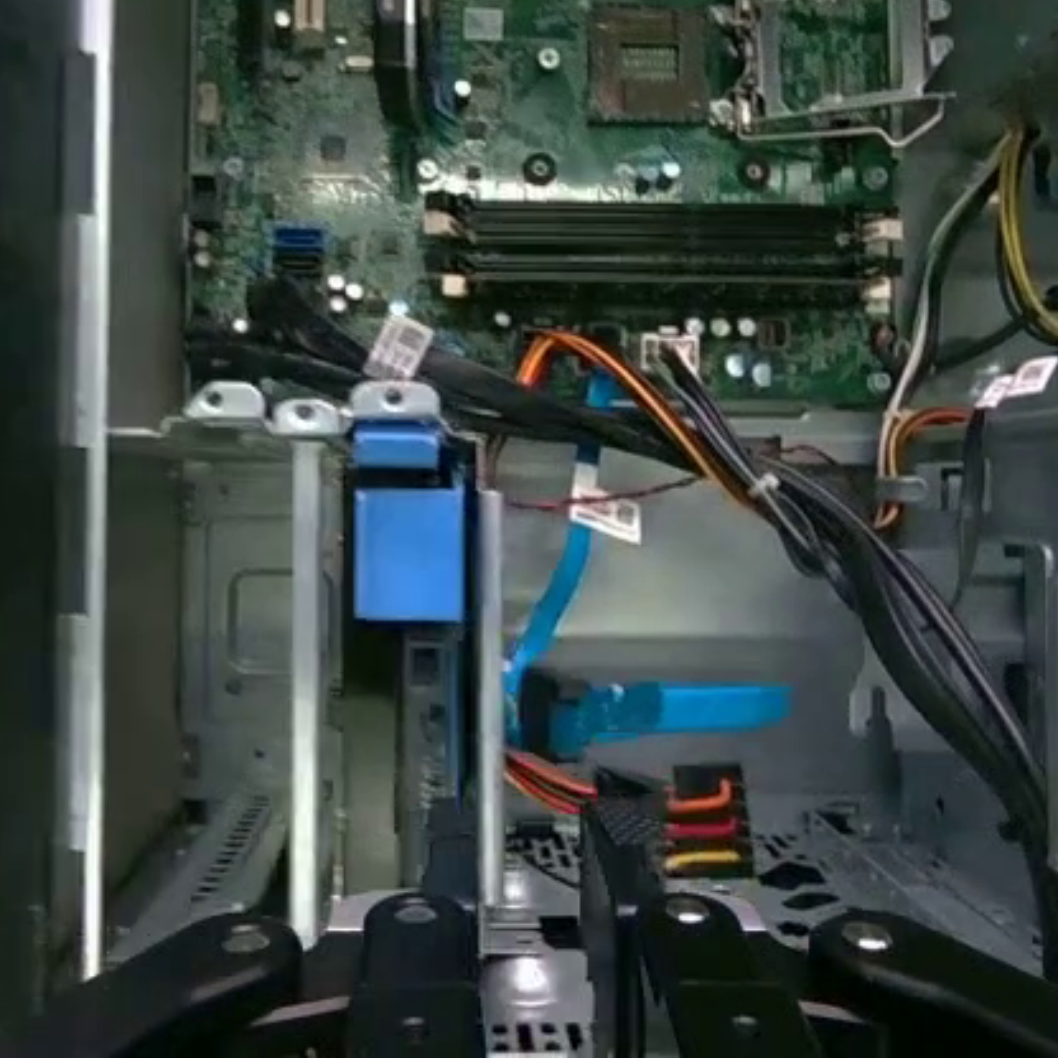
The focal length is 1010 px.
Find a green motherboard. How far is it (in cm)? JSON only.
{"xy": [558, 169], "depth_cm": 35.1}
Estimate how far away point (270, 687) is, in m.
0.35
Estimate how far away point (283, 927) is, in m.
0.11
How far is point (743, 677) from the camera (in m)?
0.36
